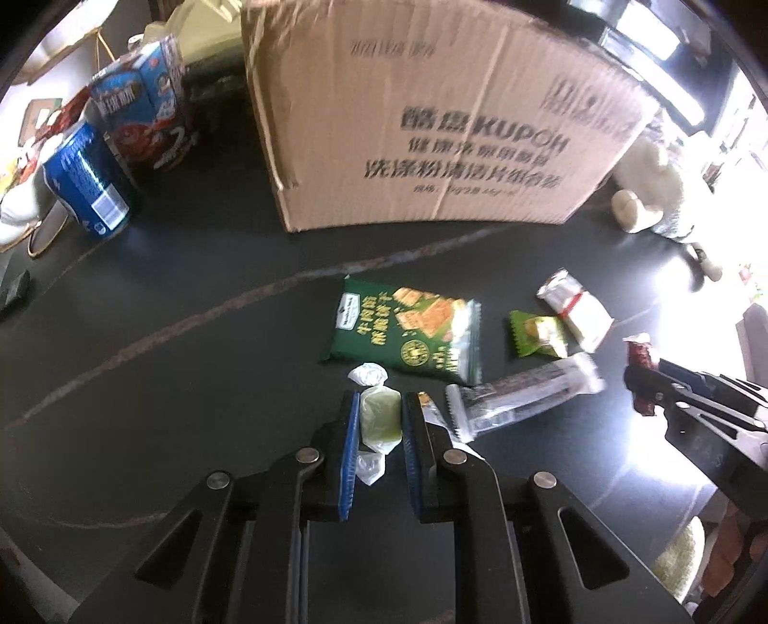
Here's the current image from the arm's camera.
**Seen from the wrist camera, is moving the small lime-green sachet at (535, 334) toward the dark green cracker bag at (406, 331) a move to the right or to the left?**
left

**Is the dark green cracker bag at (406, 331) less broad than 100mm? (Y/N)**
Y

